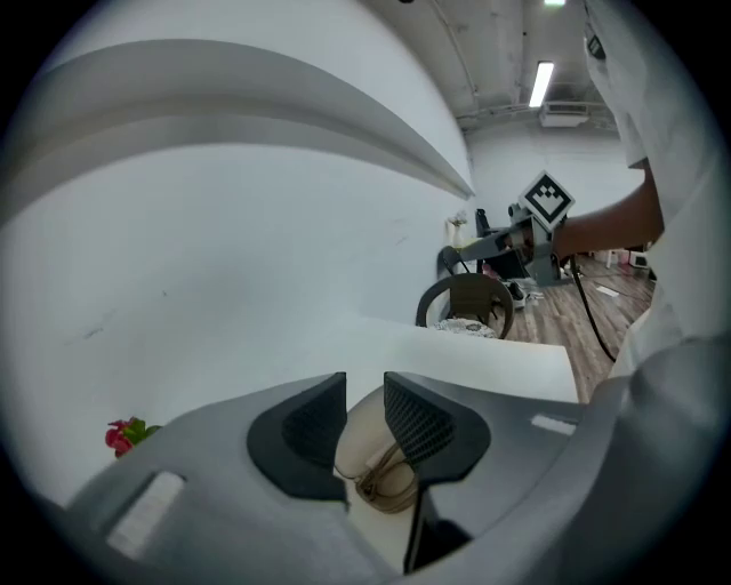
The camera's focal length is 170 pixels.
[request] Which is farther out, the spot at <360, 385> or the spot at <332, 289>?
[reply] When the spot at <360, 385> and the spot at <332, 289> are compared by camera distance, the farther is the spot at <332, 289>.
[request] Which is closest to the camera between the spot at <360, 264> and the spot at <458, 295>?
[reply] Between the spot at <360, 264> and the spot at <458, 295>, the one more in the foreground is the spot at <360, 264>.
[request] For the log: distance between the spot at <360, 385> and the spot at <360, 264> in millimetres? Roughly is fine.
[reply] The Euclidean distance from the spot at <360, 385> to the spot at <360, 264> measures 424 millimetres.
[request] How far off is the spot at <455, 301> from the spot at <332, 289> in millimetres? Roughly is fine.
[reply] The actual distance between the spot at <332, 289> and the spot at <455, 301> is close to 922 millimetres.
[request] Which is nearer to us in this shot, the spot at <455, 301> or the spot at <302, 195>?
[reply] Between the spot at <302, 195> and the spot at <455, 301>, the nearer to the camera turns out to be the spot at <302, 195>.
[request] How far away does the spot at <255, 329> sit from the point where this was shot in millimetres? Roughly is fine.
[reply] From the lens, the spot at <255, 329> is about 358 millimetres away.
